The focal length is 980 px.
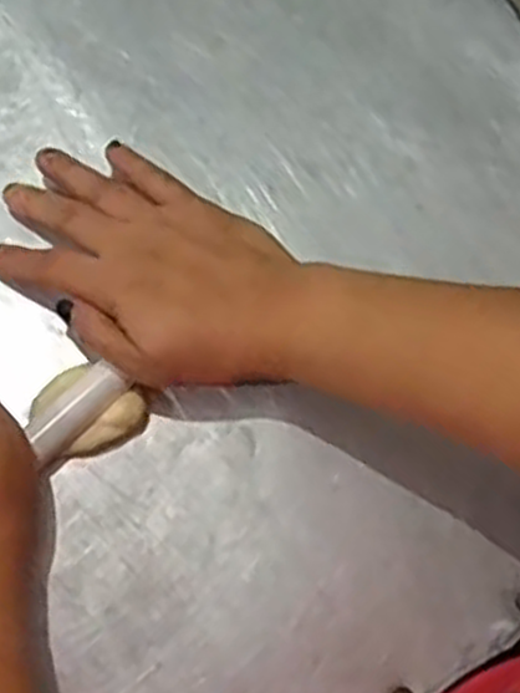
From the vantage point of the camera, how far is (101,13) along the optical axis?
541 mm

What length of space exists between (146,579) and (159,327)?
11.7 cm

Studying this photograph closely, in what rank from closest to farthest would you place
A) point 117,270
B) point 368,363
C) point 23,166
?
1. point 368,363
2. point 117,270
3. point 23,166

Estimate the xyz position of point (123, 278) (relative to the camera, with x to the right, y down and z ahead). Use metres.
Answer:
(-0.064, -0.032, 0.451)

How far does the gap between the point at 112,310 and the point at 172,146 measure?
0.117m

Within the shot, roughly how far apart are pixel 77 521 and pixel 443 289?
0.198 metres

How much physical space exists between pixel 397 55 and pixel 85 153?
0.187 m

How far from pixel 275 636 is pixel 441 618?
0.078 m

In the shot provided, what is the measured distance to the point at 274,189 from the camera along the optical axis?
0.519 m

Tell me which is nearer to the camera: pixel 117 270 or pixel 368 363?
pixel 368 363

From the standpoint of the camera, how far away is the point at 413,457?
47.7 cm

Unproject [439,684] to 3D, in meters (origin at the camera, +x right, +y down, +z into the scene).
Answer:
(0.080, 0.152, 0.460)

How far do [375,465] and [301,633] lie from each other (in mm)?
85

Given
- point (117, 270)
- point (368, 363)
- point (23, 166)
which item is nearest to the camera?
point (368, 363)

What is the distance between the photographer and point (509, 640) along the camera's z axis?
47.4cm

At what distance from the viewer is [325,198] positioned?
0.520 metres

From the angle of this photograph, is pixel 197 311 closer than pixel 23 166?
Yes

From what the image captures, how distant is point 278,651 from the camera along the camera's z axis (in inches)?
17.86

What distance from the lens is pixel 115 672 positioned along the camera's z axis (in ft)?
1.441

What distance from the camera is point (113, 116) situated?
0.519 meters

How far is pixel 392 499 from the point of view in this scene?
480 millimetres

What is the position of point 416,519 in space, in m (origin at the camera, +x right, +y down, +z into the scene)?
(0.074, 0.082, 0.479)

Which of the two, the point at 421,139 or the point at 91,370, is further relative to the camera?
the point at 421,139
